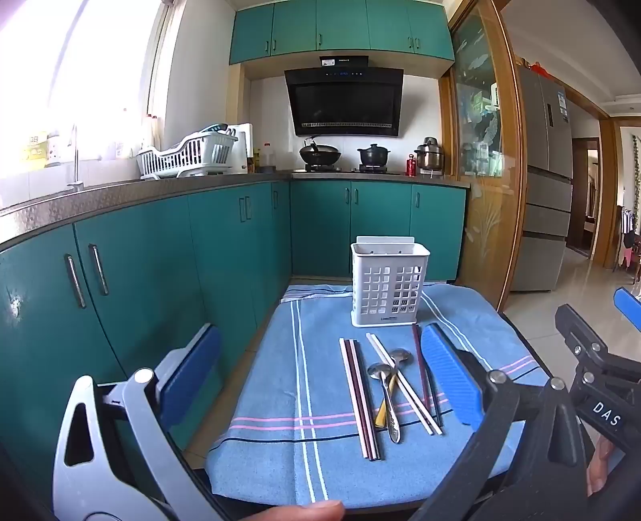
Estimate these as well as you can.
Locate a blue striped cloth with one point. (281, 401)
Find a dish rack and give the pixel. (188, 154)
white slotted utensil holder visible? yes
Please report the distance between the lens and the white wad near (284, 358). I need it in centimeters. I can't tell, because I don't see any white wad.
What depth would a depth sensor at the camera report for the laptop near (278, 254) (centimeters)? I don't see a laptop.
